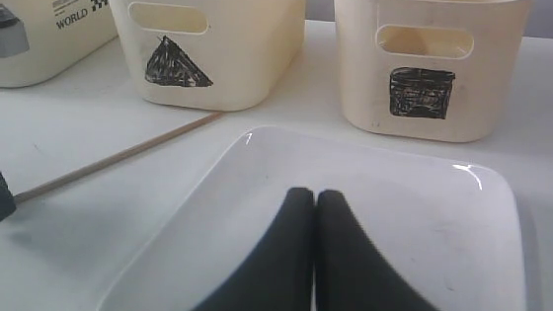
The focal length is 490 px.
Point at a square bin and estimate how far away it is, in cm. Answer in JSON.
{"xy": [494, 72], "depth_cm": 39.9}
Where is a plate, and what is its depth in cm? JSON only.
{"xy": [395, 220], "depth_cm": 36.4}
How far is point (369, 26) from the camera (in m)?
0.40
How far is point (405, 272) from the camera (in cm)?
32.3
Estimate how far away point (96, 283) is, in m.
0.32
